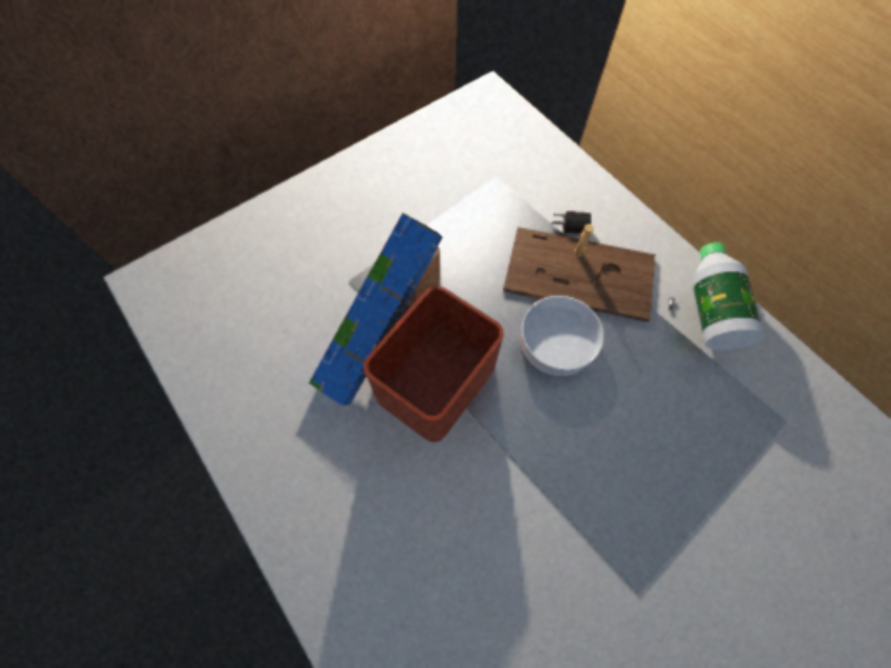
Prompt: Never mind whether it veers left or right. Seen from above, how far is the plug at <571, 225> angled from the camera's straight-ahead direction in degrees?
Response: ~84°

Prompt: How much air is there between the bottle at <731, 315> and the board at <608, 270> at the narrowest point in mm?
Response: ~47 millimeters

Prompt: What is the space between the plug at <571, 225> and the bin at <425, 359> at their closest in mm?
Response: ~216 millimeters

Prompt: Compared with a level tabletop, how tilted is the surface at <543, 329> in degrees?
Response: ~0°

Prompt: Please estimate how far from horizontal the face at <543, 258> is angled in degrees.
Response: ~0°

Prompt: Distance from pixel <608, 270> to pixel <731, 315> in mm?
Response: ~165 millimeters

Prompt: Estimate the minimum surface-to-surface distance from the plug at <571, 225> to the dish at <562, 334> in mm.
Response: ~120 millimeters

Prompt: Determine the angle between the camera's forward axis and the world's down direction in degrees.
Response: ~25°

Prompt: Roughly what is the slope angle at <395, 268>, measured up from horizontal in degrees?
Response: ~26°

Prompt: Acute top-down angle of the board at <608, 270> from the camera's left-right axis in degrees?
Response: ~14°

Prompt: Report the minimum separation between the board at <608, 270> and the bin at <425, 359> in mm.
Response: ~89 millimeters

